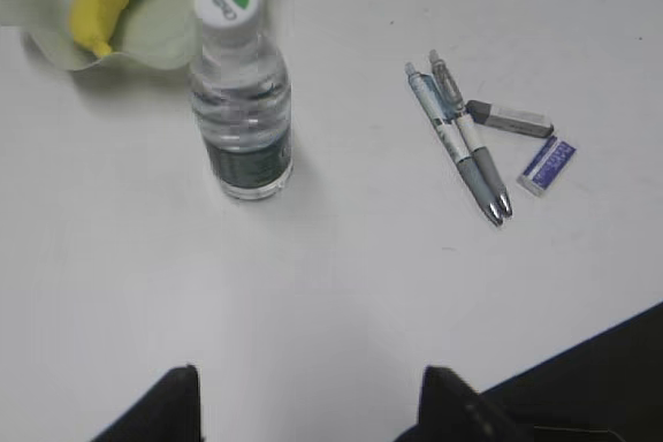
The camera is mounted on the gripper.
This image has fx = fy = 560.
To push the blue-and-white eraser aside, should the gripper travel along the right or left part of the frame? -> Right.
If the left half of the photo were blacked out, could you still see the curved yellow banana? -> No.
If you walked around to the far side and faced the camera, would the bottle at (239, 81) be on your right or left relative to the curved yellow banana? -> Left.
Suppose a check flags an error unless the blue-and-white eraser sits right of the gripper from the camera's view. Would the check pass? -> Yes.
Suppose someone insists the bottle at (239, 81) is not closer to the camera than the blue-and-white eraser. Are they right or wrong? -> Wrong.
